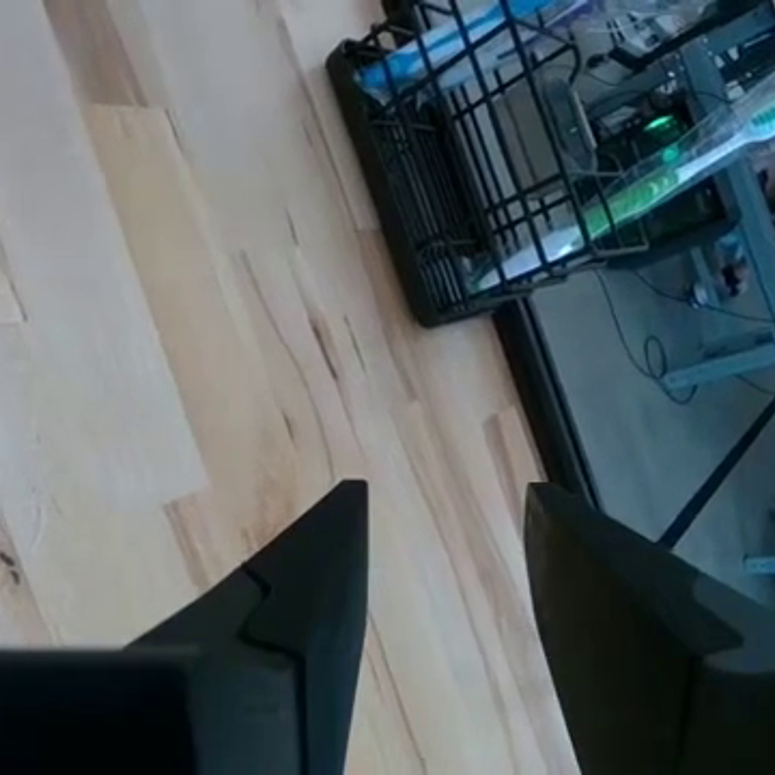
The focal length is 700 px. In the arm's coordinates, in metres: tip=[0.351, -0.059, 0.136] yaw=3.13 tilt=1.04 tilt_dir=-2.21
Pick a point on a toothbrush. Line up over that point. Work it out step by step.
Toothbrush: at (670, 179)
Spot straight below the gripper: (56, 594)
Offset right in the image ≈ 0.207 m
Offset up in the image ≈ 0.202 m
Image right, in the arm's axes = (cos(yaw), sin(yaw)) = (cos(3.13), sin(3.13)) = (-1.000, 0.012)
Image up, in the arm's axes = (-sin(yaw), cos(yaw)) = (-0.012, -1.000)
Move = offset right · image right + offset up · image up = 0.207 · (-1.000, 0.012) + 0.202 · (-0.012, -1.000) = (-0.209, -0.200) m
New position = tip + move = (0.351, -0.059) + (-0.209, -0.200) = (0.142, -0.259) m
Distance to move = √((-0.209)² + (-0.200)²) = 0.289 m
Lined up to begin with (within 0.02 m)? 0.289 ≥ 0.02, so no
